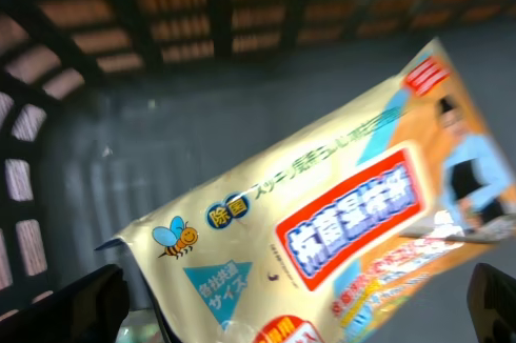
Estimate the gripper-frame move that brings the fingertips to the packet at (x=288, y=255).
Left by 0.4 centimetres / down by 4.2 centimetres / forward by 5.9 centimetres.

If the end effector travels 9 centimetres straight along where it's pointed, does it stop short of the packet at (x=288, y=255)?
No.

